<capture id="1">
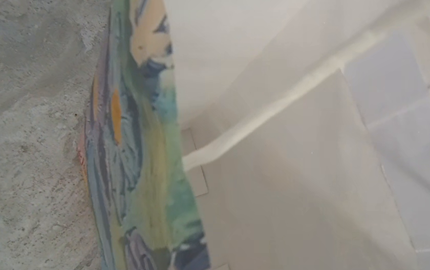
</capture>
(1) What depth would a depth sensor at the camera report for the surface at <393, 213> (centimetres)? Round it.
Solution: 19
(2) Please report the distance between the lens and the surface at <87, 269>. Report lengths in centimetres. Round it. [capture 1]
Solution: 31
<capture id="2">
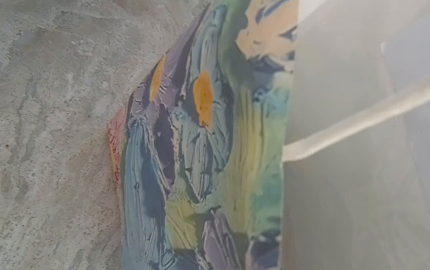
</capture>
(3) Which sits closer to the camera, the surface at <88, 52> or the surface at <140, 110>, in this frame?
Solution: surface at <140, 110>
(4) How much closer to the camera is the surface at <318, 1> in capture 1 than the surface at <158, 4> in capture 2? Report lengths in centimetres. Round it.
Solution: 23
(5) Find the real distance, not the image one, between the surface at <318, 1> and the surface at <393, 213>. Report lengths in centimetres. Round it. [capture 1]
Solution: 12
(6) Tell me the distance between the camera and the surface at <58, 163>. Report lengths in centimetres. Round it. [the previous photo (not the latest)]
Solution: 33
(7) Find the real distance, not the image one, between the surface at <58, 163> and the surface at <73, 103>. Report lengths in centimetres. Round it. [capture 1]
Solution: 5
